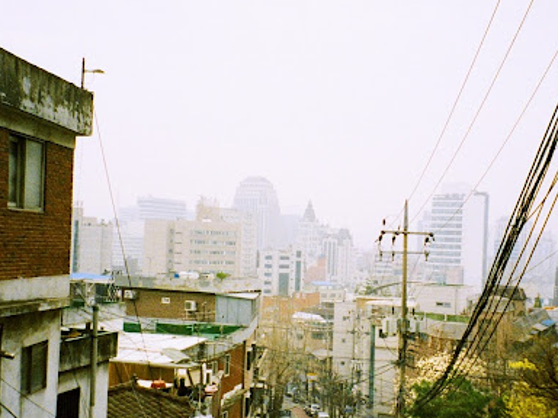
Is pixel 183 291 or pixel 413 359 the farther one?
pixel 413 359

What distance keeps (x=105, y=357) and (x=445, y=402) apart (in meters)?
10.1

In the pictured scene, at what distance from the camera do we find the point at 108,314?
20375 mm

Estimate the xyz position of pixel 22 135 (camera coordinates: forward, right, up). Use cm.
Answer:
(996, -402, 114)

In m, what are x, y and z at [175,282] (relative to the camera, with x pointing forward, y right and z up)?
(52.59, -8.85, -6.34)

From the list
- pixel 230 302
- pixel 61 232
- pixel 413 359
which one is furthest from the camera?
pixel 413 359

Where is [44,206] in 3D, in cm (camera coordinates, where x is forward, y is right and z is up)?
(1059, -395, 2)

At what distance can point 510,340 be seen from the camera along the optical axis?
44565 mm

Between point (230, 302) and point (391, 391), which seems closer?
point (230, 302)

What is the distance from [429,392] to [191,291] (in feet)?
75.3

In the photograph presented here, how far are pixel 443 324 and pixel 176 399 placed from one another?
37.0m

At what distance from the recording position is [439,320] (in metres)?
54.3

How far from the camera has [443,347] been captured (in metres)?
47.2

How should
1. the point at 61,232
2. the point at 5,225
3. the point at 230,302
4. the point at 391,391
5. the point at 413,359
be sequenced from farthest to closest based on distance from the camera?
the point at 391,391, the point at 413,359, the point at 230,302, the point at 61,232, the point at 5,225

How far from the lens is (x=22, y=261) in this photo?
989cm

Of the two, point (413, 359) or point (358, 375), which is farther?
point (358, 375)

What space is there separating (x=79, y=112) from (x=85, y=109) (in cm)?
22

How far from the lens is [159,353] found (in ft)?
74.1

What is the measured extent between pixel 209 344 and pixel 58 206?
1660 cm

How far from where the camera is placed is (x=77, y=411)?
1267cm

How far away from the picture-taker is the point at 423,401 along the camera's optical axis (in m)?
19.0

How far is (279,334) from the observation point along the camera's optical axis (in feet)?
259

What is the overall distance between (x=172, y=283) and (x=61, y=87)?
4124 centimetres
